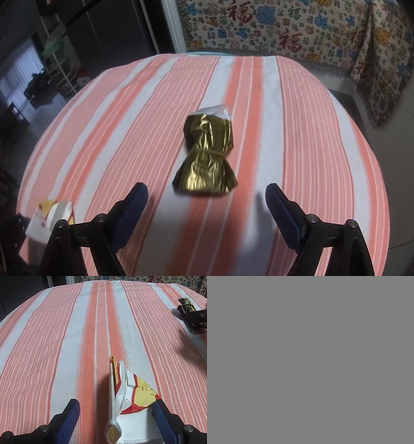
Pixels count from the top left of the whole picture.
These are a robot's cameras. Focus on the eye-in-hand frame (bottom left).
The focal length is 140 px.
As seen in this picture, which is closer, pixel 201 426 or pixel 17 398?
pixel 201 426

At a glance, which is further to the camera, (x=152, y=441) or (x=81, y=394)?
(x=81, y=394)

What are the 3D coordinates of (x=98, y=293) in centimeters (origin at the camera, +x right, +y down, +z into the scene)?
(-1.5, -15.4, 29.0)

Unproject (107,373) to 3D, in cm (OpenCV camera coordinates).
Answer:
(0.5, 1.4, 14.6)

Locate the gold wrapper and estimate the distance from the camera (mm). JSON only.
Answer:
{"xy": [185, 305], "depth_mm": 205}

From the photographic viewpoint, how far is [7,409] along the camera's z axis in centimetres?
11.8

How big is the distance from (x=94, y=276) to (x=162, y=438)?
935mm

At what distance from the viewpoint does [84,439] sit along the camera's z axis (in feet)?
0.33

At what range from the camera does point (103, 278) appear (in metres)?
0.80

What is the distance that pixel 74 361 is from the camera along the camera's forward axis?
159 millimetres

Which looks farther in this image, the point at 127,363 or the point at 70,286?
the point at 70,286

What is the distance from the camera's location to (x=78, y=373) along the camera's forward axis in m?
0.15

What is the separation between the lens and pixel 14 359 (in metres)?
0.17

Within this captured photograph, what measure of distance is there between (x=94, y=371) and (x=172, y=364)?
0.09m

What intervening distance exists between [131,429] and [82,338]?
0.431 feet

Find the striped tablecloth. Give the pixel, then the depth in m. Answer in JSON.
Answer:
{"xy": [47, 349], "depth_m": 0.175}

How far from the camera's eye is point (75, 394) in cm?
13.1

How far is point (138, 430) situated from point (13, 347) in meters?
0.21

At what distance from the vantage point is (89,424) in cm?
11.1
